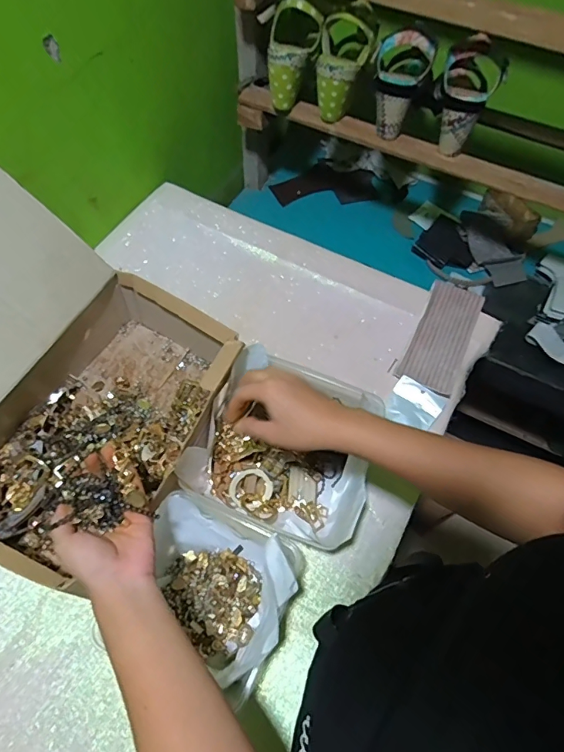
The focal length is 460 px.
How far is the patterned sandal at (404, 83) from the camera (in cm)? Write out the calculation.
Edge pixels: (427, 34), (377, 135)
True span ≈ 16.7 cm
Apparent span = √((427 − 377)² + (135 − 34)²) = 113 px
Distance = focal length × true span / apparent span = 460 × 16.7 / 113 = 68.0 cm
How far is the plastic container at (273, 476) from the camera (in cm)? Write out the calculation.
Edge pixels: (184, 452), (356, 527)
True span ≈ 22.8 cm
Apparent span = √((356 − 184)² + (527 − 452)²) = 188 px
Distance = focal length × true span / apparent span = 460 × 22.8 / 188 = 55.8 cm
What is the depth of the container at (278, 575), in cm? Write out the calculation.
Edge pixels: (294, 545), (218, 686)
True span ≈ 16.5 cm
Apparent span = √((294 − 218)² + (686 − 545)²) = 160 px
Distance = focal length × true span / apparent span = 460 × 16.5 / 160 = 47.4 cm
